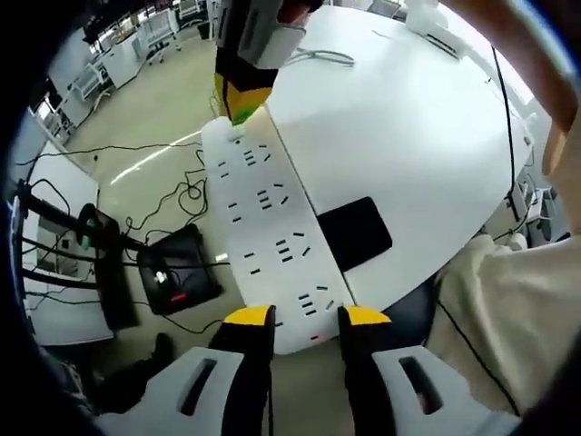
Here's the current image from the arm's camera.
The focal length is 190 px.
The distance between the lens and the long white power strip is 13.0 centimeters.
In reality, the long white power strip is 7.1 centimeters wide.
